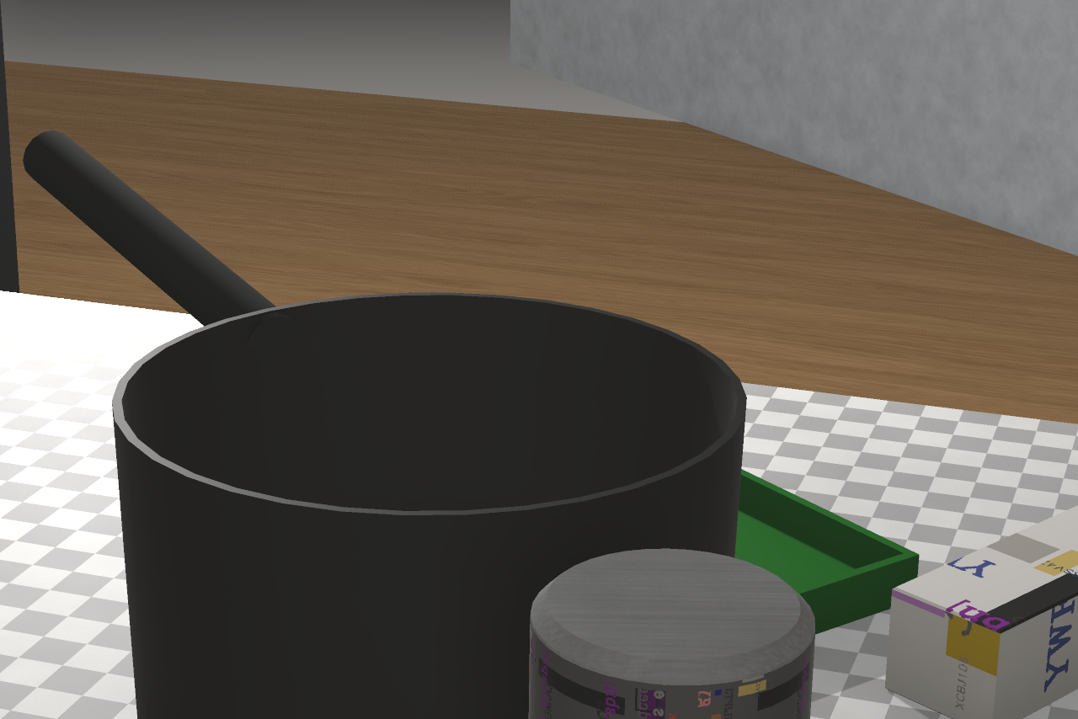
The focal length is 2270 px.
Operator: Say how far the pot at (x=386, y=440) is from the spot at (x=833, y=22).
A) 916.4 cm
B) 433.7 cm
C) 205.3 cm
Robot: B
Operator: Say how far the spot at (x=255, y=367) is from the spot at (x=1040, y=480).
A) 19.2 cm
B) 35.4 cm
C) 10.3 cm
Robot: B
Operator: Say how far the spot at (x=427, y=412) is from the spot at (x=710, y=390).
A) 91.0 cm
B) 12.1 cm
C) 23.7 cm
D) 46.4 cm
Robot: B
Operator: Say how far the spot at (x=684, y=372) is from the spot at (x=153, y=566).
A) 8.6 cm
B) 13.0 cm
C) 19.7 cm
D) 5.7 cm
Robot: C
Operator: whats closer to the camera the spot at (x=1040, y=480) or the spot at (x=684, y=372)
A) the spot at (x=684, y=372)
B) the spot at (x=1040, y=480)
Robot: A
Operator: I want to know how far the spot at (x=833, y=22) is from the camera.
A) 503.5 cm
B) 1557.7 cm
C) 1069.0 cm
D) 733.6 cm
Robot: A
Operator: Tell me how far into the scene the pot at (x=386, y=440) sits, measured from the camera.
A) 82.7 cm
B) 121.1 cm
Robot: A
